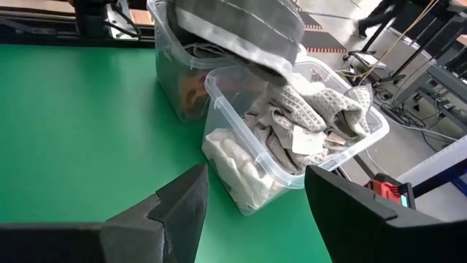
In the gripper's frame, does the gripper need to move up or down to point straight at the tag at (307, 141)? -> down
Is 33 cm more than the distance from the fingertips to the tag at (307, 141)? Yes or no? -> yes
